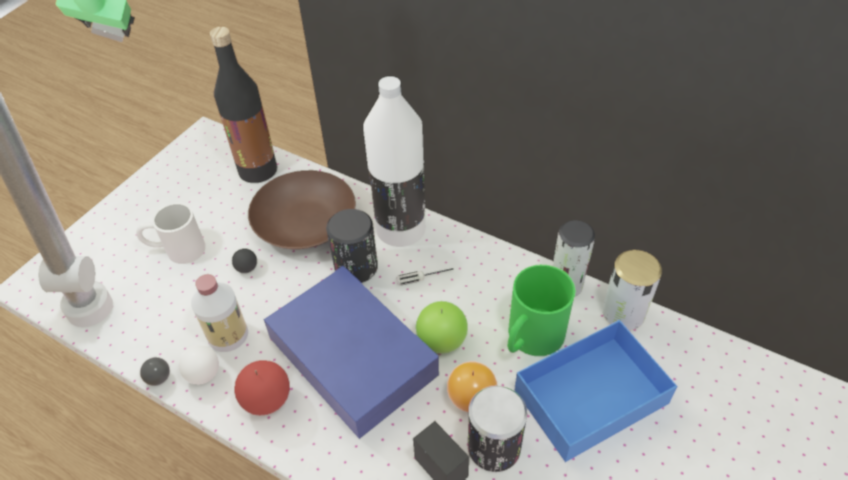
<question>So how far away from us is the mug @ (179, 240) in this picture?</question>
<answer>approx. 117.7 cm</answer>
<question>For this image, determine the depth of pixel (393, 230).</question>
<answer>approx. 120.1 cm</answer>
<question>In this picture, how far from the camera is pixel (585, 179)?</question>
<answer>approx. 153.3 cm</answer>
<question>The can @ (353, 243) is how far from the camera?</question>
<answer>approx. 110.0 cm</answer>
<question>What's the range from the camera to the ball @ (154, 371)?</question>
<answer>approx. 103.9 cm</answer>
<question>what is distance of pixel (420, 362) to the camera</question>
<answer>approx. 101.9 cm</answer>
<question>Find out if pixel (310, 402) is farther than 70 cm from the camera</question>
<answer>yes</answer>
